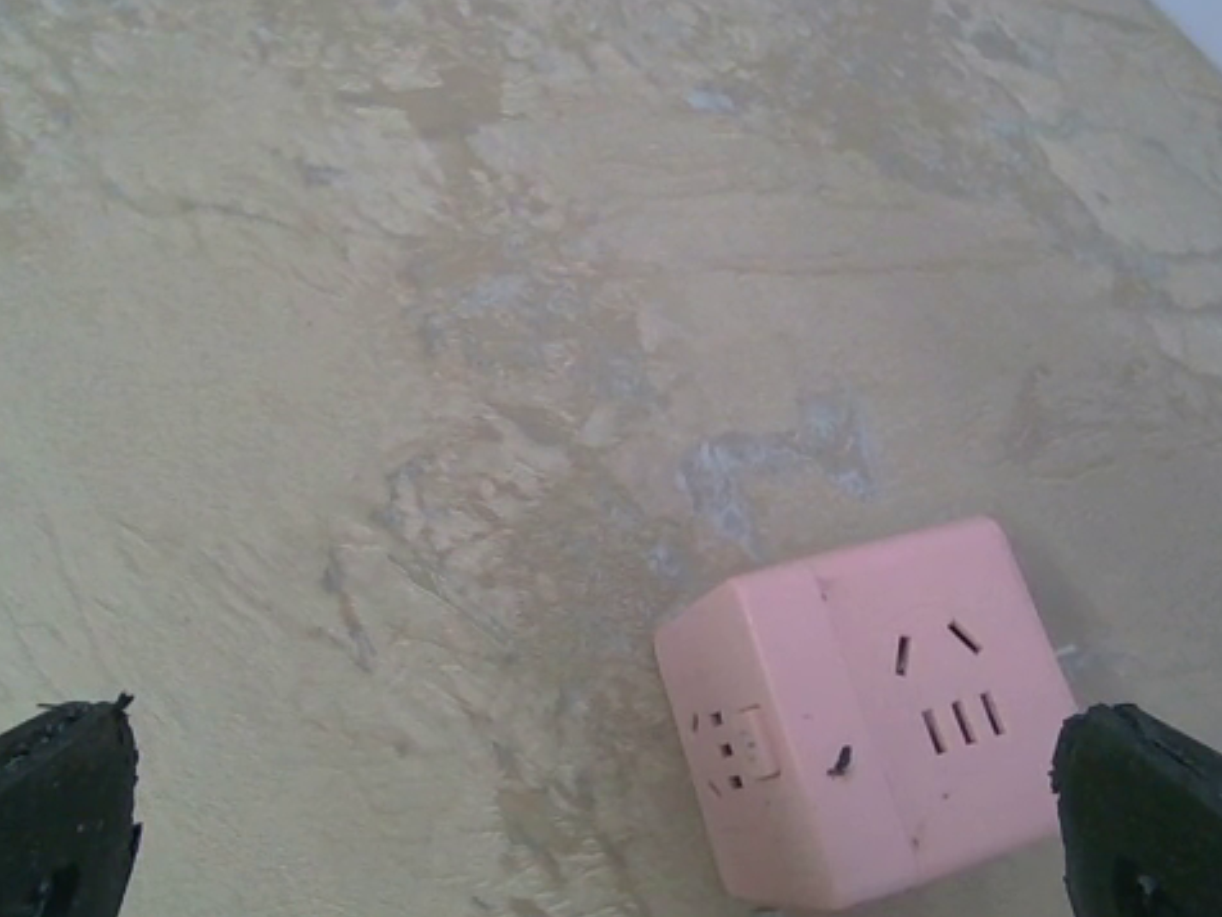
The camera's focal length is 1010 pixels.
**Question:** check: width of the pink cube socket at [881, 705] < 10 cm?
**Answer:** yes

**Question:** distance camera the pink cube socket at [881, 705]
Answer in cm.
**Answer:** ~17.9 cm

